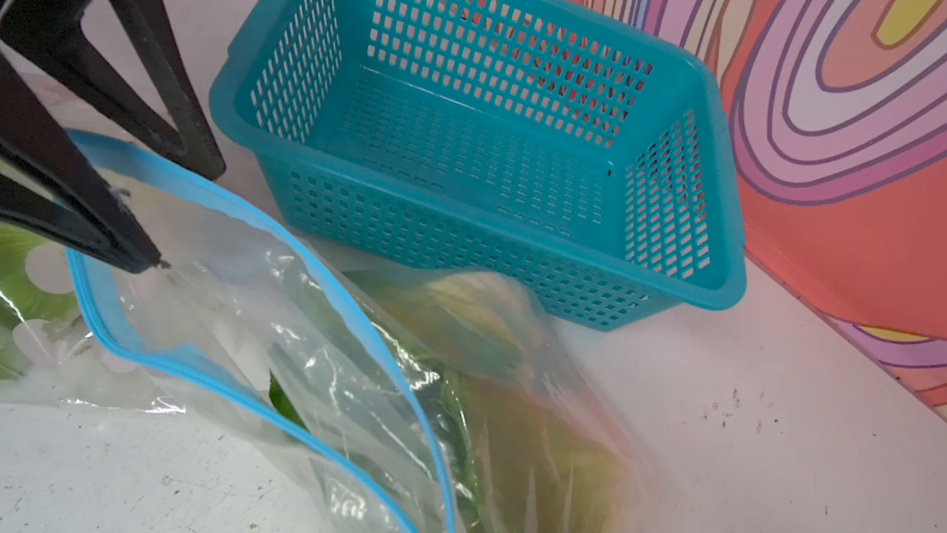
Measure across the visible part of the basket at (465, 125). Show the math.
Real span ≈ 35.9 cm
Edge pixels: (239, 32), (742, 245)
Span in the image = √((742 - 239)² + (245 - 32)²) = 546 px
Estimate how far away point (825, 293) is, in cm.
53.0
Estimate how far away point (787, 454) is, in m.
0.424
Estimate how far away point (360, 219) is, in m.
0.360
